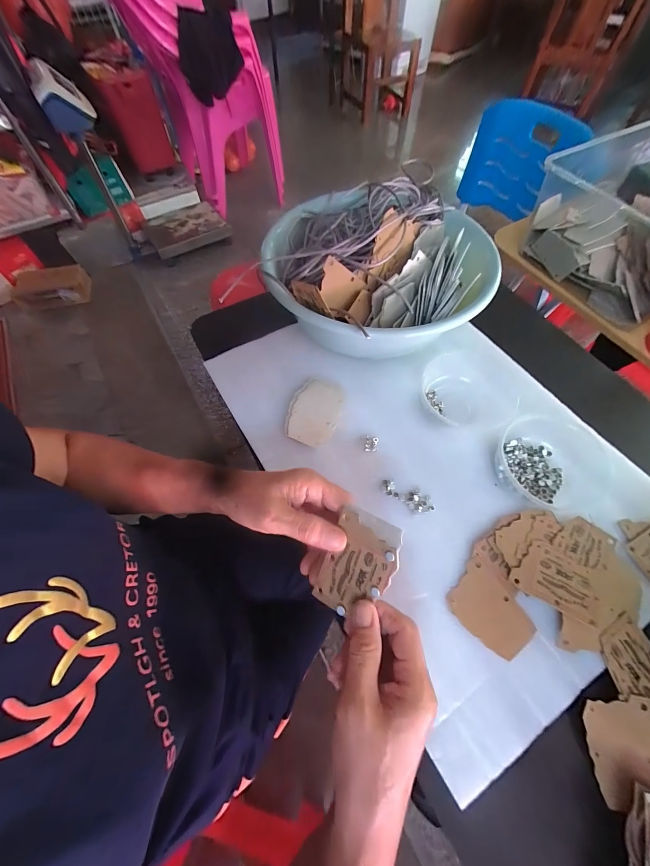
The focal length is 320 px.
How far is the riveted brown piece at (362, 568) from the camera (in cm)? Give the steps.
Edges: (377, 517), (341, 616)
Actual size: about 8.4 cm
Size in pixels = sqrt((377 - 341)^2 + (616 - 517)^2) = 105 px
Depth = focal length * actual size / size in pixels = 320 * 8.4 / 105 = 25.6 cm
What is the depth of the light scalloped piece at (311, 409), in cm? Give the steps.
Edges: (327, 381), (302, 444)
Actual size: about 8.6 cm
Size in pixels = sqrt((327 - 302)^2 + (444 - 381)^2) = 68 px
Depth = focal length * actual size / size in pixels = 320 * 8.6 / 68 = 40.5 cm
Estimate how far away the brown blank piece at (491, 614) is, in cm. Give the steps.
Edges: (462, 575), (524, 648)
Actual size: about 9.2 cm
Size in pixels = sqrt((524 - 462)^2 + (648 - 575)^2) = 96 px
Depth = focal length * actual size / size in pixels = 320 * 9.2 / 96 = 30.7 cm
